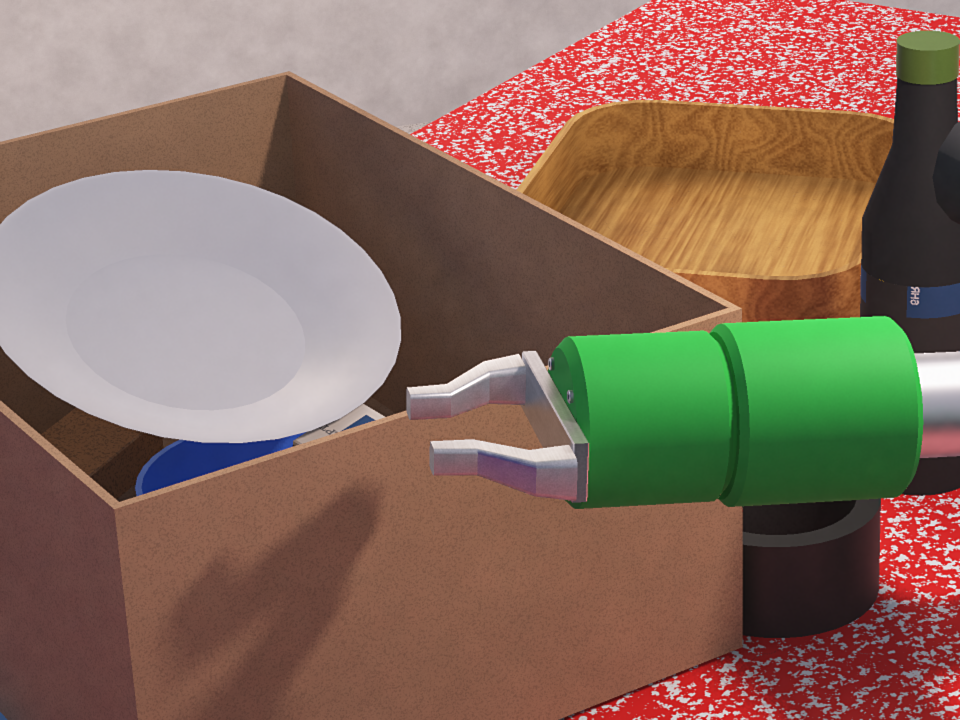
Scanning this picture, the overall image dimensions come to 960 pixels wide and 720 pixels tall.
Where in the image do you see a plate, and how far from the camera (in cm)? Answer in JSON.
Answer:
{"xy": [193, 306], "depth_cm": 134.1}

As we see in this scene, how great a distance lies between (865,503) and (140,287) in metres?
0.365

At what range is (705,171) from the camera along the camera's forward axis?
1.798m

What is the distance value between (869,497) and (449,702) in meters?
0.223

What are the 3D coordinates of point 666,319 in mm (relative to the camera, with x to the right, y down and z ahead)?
(84, -18, 1234)

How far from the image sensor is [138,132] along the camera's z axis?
1.453 metres

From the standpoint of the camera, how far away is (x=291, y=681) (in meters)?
1.121

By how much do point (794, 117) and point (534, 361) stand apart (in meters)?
0.738

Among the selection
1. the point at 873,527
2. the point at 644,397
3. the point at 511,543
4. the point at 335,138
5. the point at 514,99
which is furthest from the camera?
the point at 514,99

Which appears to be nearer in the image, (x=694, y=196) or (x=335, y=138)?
(x=335, y=138)

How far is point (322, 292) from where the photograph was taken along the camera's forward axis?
1.360 meters

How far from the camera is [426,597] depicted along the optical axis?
3.759 ft

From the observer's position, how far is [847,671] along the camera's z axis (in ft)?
4.076

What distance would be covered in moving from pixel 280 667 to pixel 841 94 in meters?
0.931

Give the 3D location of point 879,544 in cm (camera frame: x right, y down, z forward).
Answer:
(18.8, 8.7, 129.4)

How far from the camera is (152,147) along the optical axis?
1.461 metres

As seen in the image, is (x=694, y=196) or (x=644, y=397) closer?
(x=644, y=397)

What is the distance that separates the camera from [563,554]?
1180 mm
